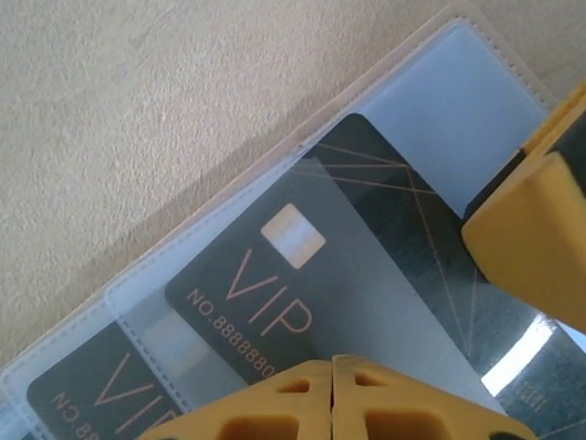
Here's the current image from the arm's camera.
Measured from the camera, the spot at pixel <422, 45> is 5 inches away.
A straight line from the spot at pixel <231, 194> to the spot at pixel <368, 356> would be 2 inches long.
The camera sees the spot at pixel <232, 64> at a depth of 5 inches.
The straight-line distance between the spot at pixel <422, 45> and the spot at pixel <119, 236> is 3 inches.
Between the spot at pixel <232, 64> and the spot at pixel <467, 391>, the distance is 3 inches.
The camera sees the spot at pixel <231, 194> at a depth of 4 inches.
